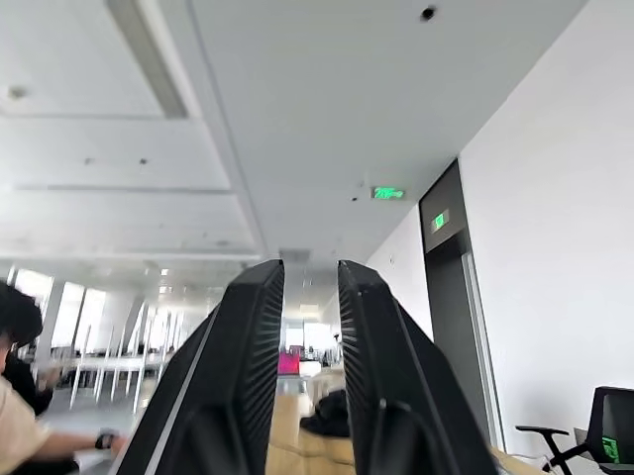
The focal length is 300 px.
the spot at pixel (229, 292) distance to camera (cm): 7.1
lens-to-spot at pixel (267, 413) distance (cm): 6.3
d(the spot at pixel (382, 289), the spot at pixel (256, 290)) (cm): 3.0
